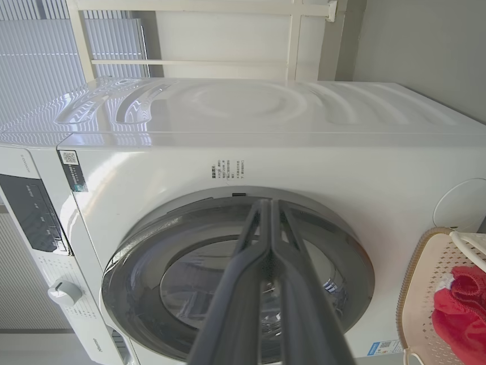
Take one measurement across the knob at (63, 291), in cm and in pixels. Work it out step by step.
True size ≈ 5.4 cm
Edges: (54, 282), (75, 303)
Size in pixels = √((75 − 54)² + (303 − 282)²) = 30 px
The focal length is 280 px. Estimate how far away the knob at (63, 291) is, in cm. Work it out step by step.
Distance from the camera = focal length × true size / size in pixels = 280 × 5.4 / 30 = 50.4 cm
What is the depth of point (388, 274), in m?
0.51
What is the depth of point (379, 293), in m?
0.54
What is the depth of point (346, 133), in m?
0.42
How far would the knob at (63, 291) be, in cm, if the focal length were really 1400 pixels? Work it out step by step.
Distance from the camera = focal length × true size / size in pixels = 1400 × 5.4 / 30 = 252.0 cm
